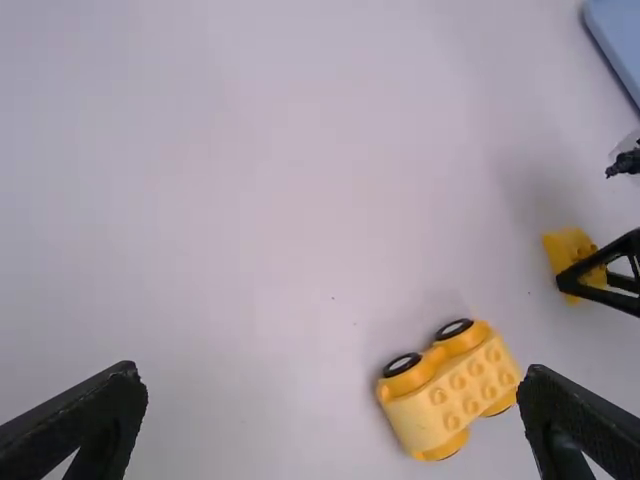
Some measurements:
The spot at (572, 220) appears at a camera distance of 14.0 inches.
Of the spot at (449, 356) and the spot at (450, 251), the more remote from the camera is the spot at (450, 251).
Checking the spot at (415, 448) against the spot at (516, 238), the one with less depth is the spot at (415, 448).
The spot at (591, 403) has a depth from the camera of 2.8 inches.
Straight-line distance, the spot at (591, 403) to the spot at (415, 448): 7.3 inches.
The distance between the lens and the spot at (502, 49) is 15.3 inches.
The vector from the spot at (449, 356) to the spot at (450, 251) has a length of 3.3 inches.
Straight-line distance, the spot at (502, 49) to the spot at (516, 238): 7.9 inches.
